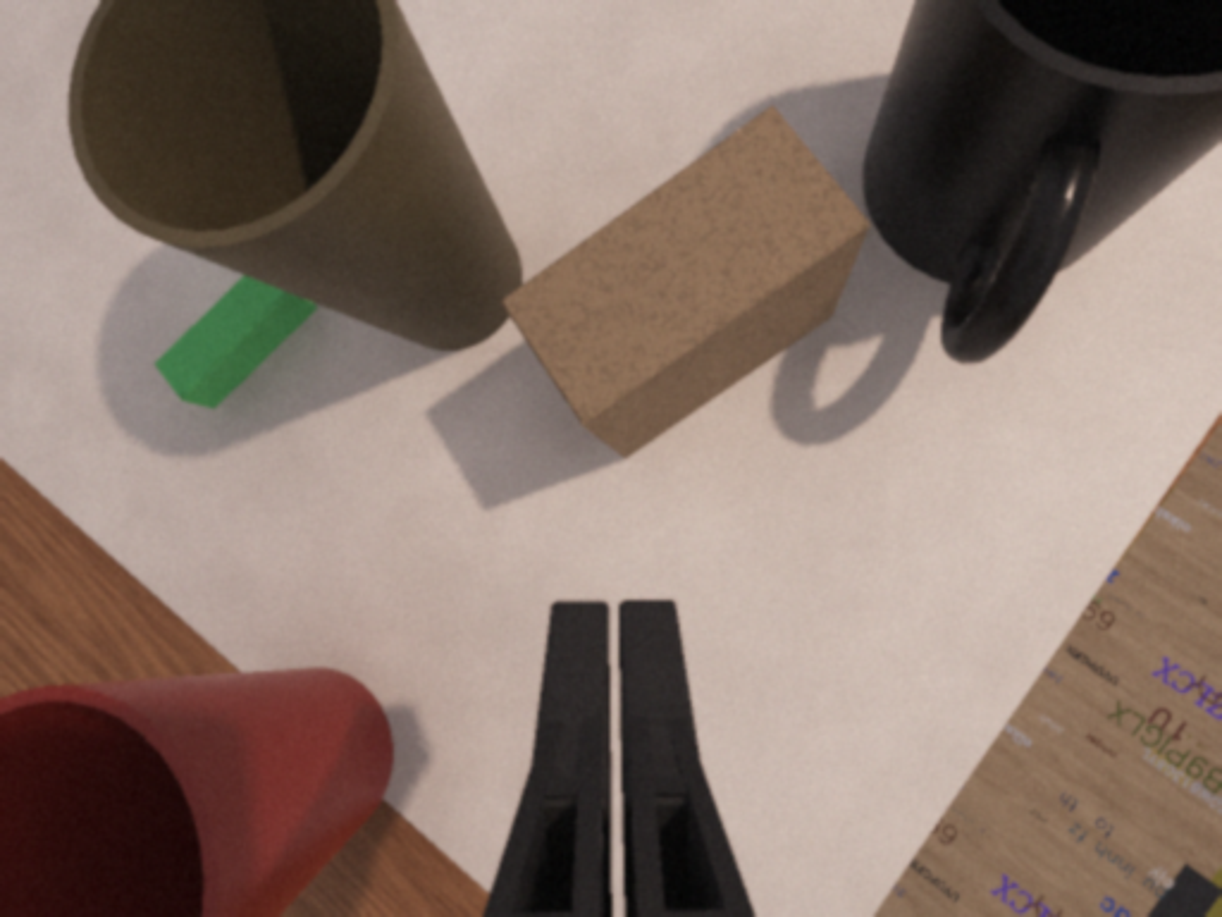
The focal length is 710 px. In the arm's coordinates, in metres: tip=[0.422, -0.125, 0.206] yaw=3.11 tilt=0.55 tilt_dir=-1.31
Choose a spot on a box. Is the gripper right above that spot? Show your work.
Box: at (693, 285)
Going straight down, the gripper lands at: (683, 595)
Error right in the image ≈ 0.009 m
Error up in the image ≈ 0.071 m
Image right, in the arm's axes = (cos(yaw), sin(yaw)) = (cos(3.11), sin(3.11)) = (-1.000, 0.032)
Image up, in the arm's axes = (-sin(yaw), cos(yaw)) = (-0.032, -1.000)
Move = error right * image right + error up * image up = 0.009 * (-1.000, 0.032) + 0.071 * (-0.032, -1.000) = (-0.011, -0.071) m
Goal = tip + move = (0.422, -0.125) + (-0.011, -0.071) = (0.411, -0.196) m
Distance to move = sqrt((-0.011)^2 + (-0.071)^2) = 0.072 m
Lined up (within 0.02 m)? 0.072 >= 0.02, so no
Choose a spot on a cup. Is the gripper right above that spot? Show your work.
Cup: at (237, 772)
Going straight down, the gripper lands at: (683, 595)
Error right in the image ≈ -0.088 m
Error up in the image ≈ -0.031 m
Image right, in the arm's axes = (cos(yaw), sin(yaw)) = (cos(3.11), sin(3.11)) = (-1.000, 0.032)
Image up, in the arm's axes = (-sin(yaw), cos(yaw)) = (-0.032, -1.000)
Move = error right * image right + error up * image up = -0.088 * (-1.000, 0.032) + (-0.031) * (-0.032, -1.000) = (0.089, 0.028) m
Goal = tip + move = (0.422, -0.125) + (0.089, 0.028) = (0.511, -0.097) m
Distance to move = sqrt(0.089^2 + 0.028^2) = 0.093 m
Lined up (within 0.02 m)? 0.093 >= 0.02, so no
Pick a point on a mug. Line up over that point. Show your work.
Mug: at (1017, 111)
Going straight down, the gripper lands at: (683, 595)
Error right in the image ≈ 0.072 m
Error up in the image ≈ 0.095 m
Image right, in the arm's axes = (cos(yaw), sin(yaw)) = (cos(3.11), sin(3.11)) = (-1.000, 0.032)
Image up, in the arm's axes = (-sin(yaw), cos(yaw)) = (-0.032, -1.000)
Move = error right * image right + error up * image up = 0.072 * (-1.000, 0.032) + 0.095 * (-0.032, -1.000) = (-0.075, -0.093) m
Goal = tip + move = (0.422, -0.125) + (-0.075, -0.093) = (0.347, -0.218) m
Distance to move = sqrt((-0.075)^2 + (-0.093)^2) = 0.119 m
Lined up to begin with (within 0.02 m)? 0.119 >= 0.02, so no
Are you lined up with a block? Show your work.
Block: at (232, 340)
Going straight down, the gripper lands at: (683, 595)
Error right in the image ≈ -0.144 m
Error up in the image ≈ 0.084 m
Image right, in the arm's axes = (cos(yaw), sin(yaw)) = (cos(3.11), sin(3.11)) = (-1.000, 0.032)
Image up, in the arm's axes = (-sin(yaw), cos(yaw)) = (-0.032, -1.000)
Move = error right * image right + error up * image up = -0.144 * (-1.000, 0.032) + 0.084 * (-0.032, -1.000) = (0.141, -0.089) m
Goal = tip + move = (0.422, -0.125) + (0.141, -0.089) = (0.563, -0.214) m
Distance to move = sqrt(0.141^2 + (-0.089)^2) = 0.167 m
Lined up (within 0.02 m)? 0.167 >= 0.02, so no
